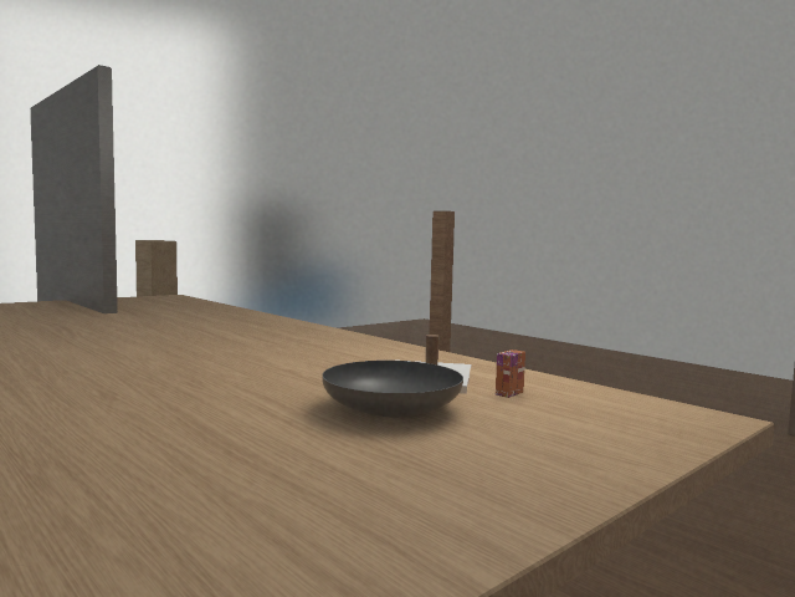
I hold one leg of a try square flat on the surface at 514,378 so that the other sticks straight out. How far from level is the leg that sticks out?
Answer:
0 degrees
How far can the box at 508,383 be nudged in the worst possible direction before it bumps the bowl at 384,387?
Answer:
75 millimetres
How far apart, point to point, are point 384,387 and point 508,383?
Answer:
166 millimetres
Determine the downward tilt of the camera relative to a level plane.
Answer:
6 degrees
